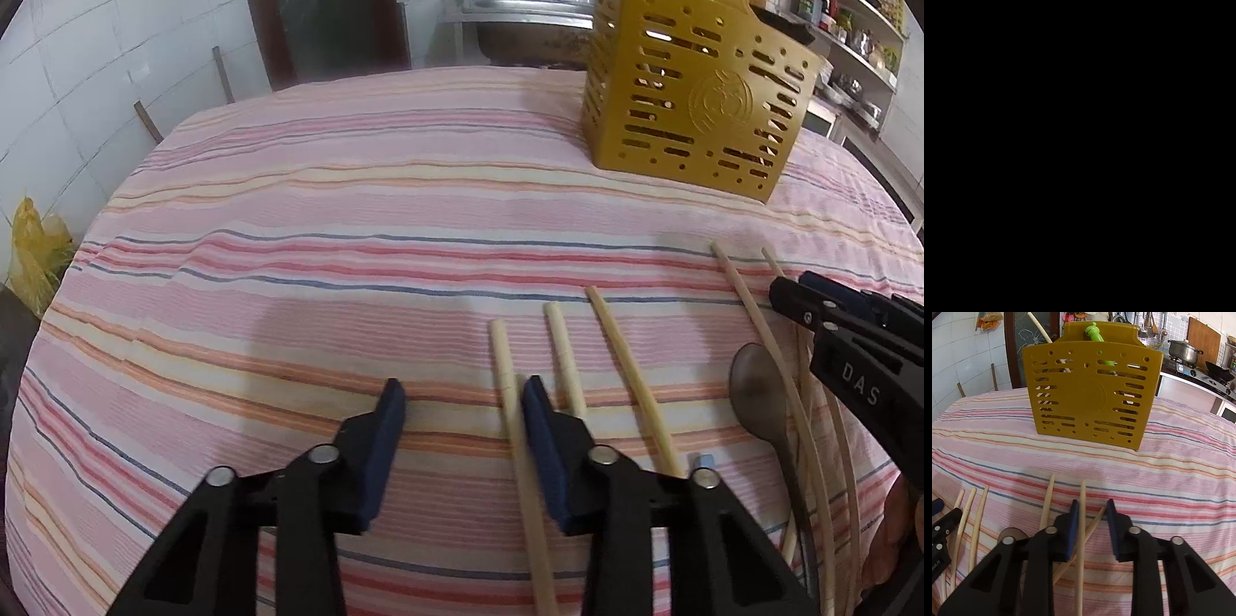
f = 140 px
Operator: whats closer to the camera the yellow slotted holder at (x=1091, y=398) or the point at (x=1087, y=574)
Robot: The point at (x=1087, y=574)
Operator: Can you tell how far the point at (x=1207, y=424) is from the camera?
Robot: Roughly 231 mm
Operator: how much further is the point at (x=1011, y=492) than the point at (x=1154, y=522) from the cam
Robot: Roughly 24 mm
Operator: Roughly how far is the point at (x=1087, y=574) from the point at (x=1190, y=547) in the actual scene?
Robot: Roughly 79 mm
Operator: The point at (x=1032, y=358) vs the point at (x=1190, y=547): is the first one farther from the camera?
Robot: Yes
